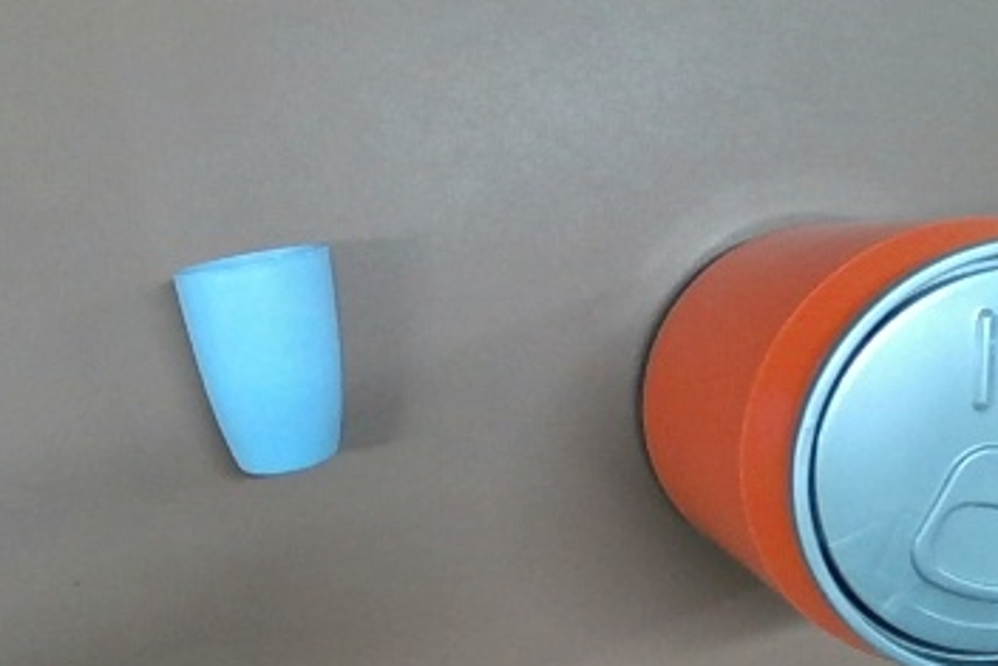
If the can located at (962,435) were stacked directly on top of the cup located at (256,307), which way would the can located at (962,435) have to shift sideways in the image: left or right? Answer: Left.
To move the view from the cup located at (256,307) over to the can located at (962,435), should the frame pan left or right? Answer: Right.
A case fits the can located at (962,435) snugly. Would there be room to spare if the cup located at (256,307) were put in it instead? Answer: Yes.
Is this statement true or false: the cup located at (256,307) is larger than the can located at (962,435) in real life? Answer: False.
